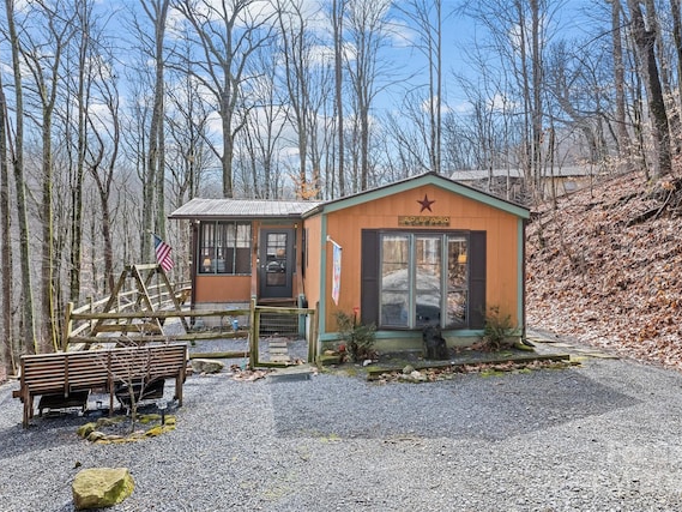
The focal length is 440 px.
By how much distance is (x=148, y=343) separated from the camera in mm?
8093

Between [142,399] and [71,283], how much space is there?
13087 millimetres

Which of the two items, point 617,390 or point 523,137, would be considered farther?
point 523,137

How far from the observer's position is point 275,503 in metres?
3.27

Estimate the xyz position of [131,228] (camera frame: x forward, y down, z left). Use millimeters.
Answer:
(31162, -1925, 14613)

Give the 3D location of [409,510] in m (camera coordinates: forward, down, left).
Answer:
(3.10, 1.78, -0.48)

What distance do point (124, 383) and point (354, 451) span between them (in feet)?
9.78

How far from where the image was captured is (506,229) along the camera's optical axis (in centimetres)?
808

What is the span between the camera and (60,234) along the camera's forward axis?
1876cm

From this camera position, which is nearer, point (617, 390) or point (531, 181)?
point (617, 390)

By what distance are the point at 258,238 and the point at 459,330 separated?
5.88 m

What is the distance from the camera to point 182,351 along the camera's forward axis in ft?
18.9

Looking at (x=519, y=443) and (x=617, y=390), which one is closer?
(x=519, y=443)

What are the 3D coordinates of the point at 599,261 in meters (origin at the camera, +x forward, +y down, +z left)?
(11.57, 0.16, -6.81)

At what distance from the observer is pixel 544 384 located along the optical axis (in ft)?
20.1

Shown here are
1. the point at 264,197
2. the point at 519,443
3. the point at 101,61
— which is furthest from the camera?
the point at 264,197

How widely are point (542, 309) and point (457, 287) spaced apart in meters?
4.99

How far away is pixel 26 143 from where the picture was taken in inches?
710

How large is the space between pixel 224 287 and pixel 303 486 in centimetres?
900

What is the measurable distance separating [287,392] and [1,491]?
10.3 ft

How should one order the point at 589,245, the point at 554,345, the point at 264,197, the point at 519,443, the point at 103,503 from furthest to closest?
the point at 264,197 → the point at 589,245 → the point at 554,345 → the point at 519,443 → the point at 103,503

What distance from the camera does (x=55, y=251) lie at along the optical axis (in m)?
18.1

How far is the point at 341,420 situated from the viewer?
4.95 m
